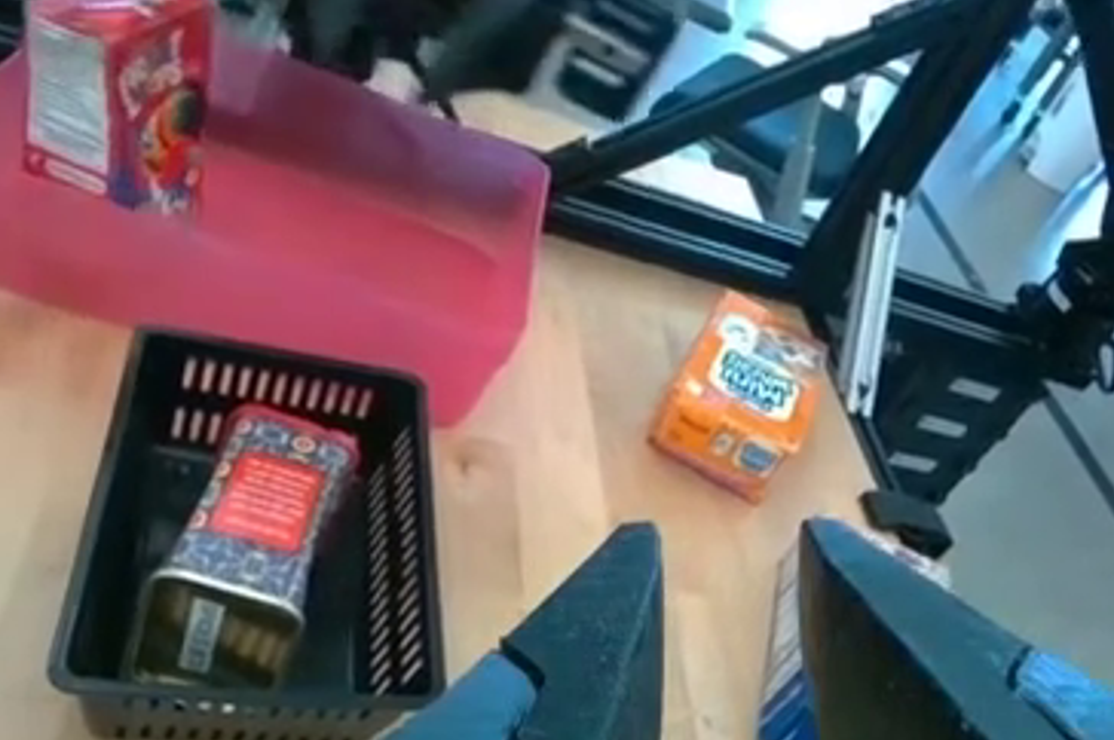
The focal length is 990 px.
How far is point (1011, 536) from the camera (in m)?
2.143
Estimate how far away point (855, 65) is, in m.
0.602
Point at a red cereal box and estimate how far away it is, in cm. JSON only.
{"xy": [117, 35], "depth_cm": 38.2}
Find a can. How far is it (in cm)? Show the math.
Position in the image: (218, 616)
Edge pixels: (182, 536), (307, 577)
Size in pixels = √((307 − 182)² + (577 − 536)²) = 132 px
Real size ≈ 3.9 cm
Distance from the camera = focal length × real size ÷ size in pixels = 990 × 3.9 ÷ 132 = 29.2 cm
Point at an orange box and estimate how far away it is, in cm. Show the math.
Position in the image: (736, 414)
Edge pixels: (686, 363), (806, 430)
Size in pixels = √((806 − 686)² + (430 − 363)²) = 137 px
Real size ≈ 7.3 cm
Distance from the camera = focal length × real size ÷ size in pixels = 990 × 7.3 ÷ 137 = 52.8 cm
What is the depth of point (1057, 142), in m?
4.013
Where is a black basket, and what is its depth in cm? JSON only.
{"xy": [234, 371], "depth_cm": 37.7}
